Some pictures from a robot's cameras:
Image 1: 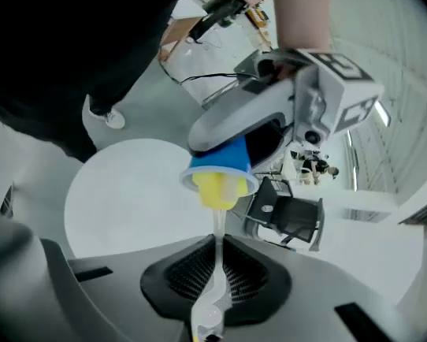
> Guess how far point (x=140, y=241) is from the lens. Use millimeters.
About 270 millimetres
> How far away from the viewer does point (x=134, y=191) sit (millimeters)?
About 291 millimetres
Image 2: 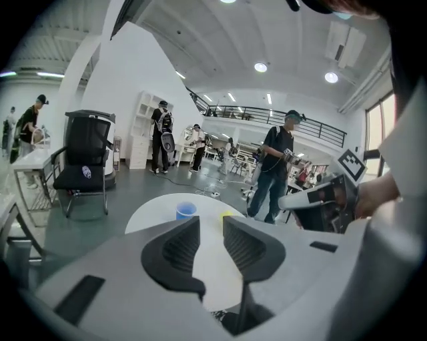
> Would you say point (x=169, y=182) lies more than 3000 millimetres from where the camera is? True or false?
False
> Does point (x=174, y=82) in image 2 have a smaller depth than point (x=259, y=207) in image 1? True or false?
False
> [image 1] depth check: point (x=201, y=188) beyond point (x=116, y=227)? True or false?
False
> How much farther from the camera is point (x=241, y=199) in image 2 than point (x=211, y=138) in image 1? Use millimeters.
2258 millimetres
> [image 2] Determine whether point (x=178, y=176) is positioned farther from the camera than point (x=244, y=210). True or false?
True
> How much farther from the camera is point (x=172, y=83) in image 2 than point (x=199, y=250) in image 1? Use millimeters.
2235 millimetres
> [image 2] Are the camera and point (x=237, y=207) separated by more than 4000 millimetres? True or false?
False
